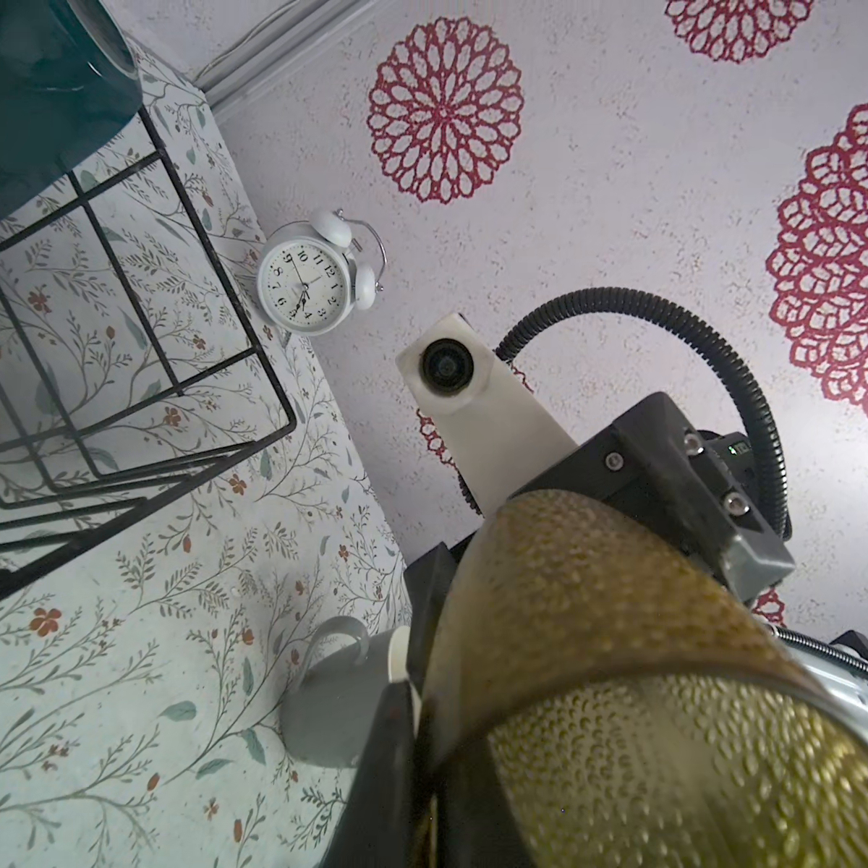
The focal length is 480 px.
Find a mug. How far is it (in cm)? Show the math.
Pixel: (333, 694)
Opposite edges: (310, 764), (369, 637)
Size in pixels = sqrt((369 - 310)**2 + (764 - 637)**2) = 140 px
Real size ~ 10.3 cm
Distance from the camera = focal length * real size / size in pixels = 480 * 10.3 / 140 = 35.3 cm
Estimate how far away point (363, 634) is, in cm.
33.9
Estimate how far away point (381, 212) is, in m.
0.678
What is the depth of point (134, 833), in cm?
24.7
